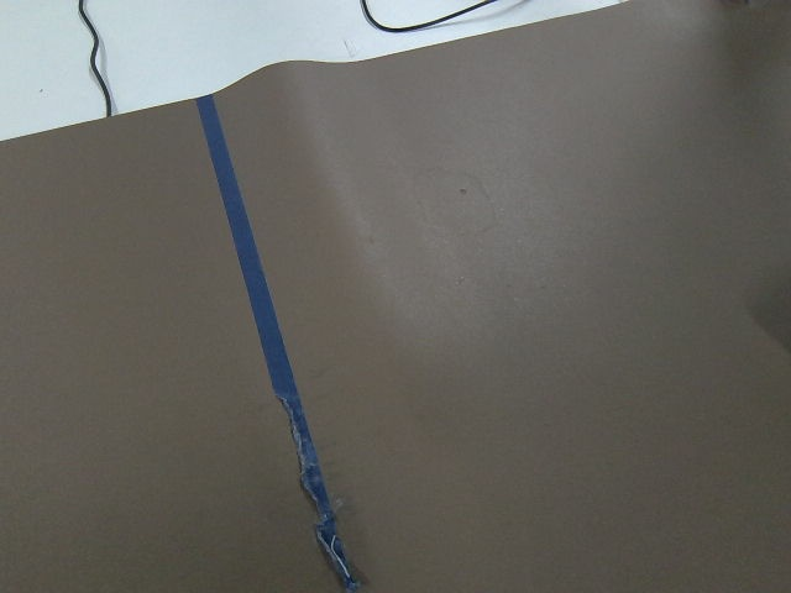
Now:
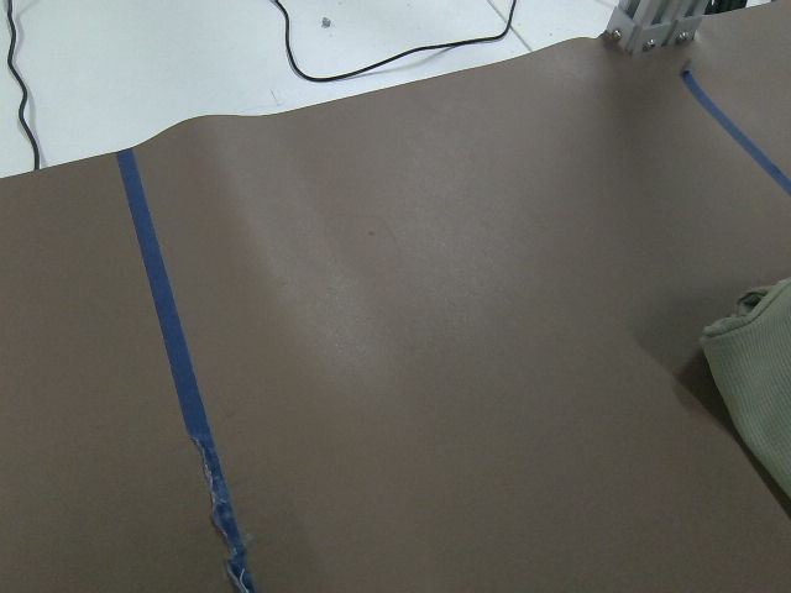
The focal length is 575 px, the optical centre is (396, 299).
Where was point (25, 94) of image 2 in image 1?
[96, 41]
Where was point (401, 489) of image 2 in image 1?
[497, 463]
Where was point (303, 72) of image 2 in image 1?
[377, 21]
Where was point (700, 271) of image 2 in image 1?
out of view
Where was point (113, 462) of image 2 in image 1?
[199, 418]
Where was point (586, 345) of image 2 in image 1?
[698, 319]
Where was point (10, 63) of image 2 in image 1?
[81, 8]
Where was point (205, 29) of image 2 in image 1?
out of view
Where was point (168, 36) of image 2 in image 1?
out of view
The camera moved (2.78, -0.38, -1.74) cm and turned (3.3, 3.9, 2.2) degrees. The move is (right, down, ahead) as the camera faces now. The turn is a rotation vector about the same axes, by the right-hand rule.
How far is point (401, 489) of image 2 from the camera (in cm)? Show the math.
In image 1: (497, 463)
Lens distortion: small
Without the rotation = (497, 463) rotated by (-3.3, -3.9, -2.2) degrees = (465, 494)
Disparity in x = 465 - 401 = 64 px
Pixels from centre = 465 - 396 = 69 px
Depth = (focal length · move right - pixels from centre · move ahead) / disparity = (575 · 2.78 - 69 · (-1.74)) / 64 = (1598.5 - (-120.06)) / 64 = 1718.56 / 64 = 26.9 cm
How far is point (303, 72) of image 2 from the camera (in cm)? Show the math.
In image 1: (377, 21)
Lens distortion: small
Without the rotation = (377, 21) rotated by (-3.3, -3.9, -2.2) degrees = (329, 61)
Disparity in x = 329 - 303 = 26 px
Pixels from centre = 329 - 396 = -67 px
Depth = (focal length · move right - pixels from centre · move ahead) / disparity = (575 · 2.78 - (-67) · (-1.74)) / 26 = (1598.5 - 116.58) / 26 = 1481.92 / 26 = 57.0 cm
